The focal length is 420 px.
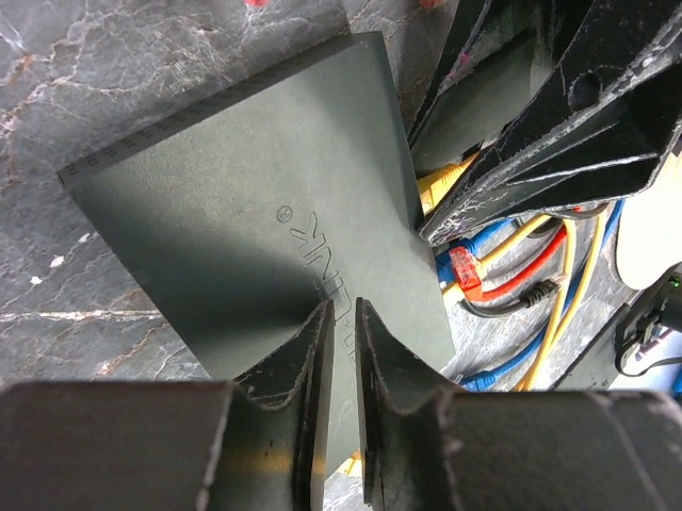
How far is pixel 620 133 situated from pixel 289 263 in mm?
114

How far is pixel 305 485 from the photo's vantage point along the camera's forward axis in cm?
7.4

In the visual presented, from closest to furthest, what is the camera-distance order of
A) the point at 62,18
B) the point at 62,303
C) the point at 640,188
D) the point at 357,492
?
the point at 62,18 → the point at 62,303 → the point at 640,188 → the point at 357,492

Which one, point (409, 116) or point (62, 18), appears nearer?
point (62, 18)

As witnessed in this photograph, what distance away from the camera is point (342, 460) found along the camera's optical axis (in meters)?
0.189

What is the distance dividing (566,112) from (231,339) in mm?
117

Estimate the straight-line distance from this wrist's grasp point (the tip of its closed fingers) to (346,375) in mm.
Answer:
37

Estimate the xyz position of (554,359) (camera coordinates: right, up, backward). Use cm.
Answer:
(18.9, -9.3, -37.7)

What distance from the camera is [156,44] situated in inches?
4.53

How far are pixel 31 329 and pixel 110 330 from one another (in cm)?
2.1

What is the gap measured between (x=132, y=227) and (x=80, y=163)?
0.024 m

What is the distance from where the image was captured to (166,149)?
0.103 m

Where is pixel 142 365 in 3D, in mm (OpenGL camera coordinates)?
(-71, -38, -144)

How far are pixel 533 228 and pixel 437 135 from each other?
11.1 cm

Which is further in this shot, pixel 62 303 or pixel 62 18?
pixel 62 303

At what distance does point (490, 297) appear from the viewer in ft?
0.818

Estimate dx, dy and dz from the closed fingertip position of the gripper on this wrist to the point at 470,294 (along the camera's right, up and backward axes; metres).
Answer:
(0.060, 0.001, -0.047)

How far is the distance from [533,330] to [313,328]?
10.50 inches

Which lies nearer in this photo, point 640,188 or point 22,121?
point 22,121

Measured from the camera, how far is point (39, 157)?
0.108 meters

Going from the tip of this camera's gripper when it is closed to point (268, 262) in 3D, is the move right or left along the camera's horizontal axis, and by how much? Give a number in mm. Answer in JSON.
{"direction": "left", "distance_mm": 23}

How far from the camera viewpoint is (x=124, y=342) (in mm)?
137

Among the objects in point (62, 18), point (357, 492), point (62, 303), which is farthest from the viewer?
point (357, 492)

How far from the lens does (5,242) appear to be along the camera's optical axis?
11.0cm

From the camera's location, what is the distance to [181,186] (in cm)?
10.8

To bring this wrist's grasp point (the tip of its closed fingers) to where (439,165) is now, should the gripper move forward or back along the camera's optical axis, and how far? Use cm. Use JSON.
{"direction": "forward", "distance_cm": 3.1}

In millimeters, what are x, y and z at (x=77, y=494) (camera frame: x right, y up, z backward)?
(-19, -16, -29)
